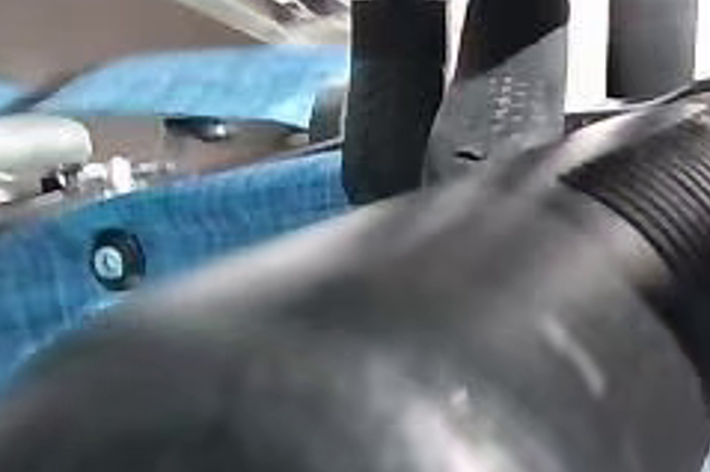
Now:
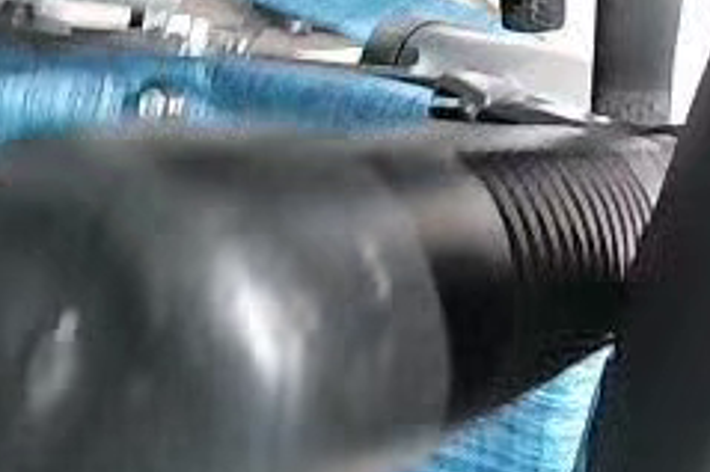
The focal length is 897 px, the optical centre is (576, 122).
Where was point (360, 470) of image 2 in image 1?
on the gripper
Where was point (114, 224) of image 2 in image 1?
on the gripper
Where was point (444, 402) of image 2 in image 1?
on the gripper
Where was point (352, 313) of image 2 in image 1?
on the gripper
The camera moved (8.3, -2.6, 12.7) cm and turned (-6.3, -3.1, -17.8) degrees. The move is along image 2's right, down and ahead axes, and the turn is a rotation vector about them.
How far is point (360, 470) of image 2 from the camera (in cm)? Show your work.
Match in image 1: it moves with the camera, so can't triangulate
Depth by eye ≈ 6.4 cm
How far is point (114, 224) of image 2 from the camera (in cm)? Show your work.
Match in image 1: it moves with the camera, so can't triangulate
Depth by eye ≈ 5.4 cm
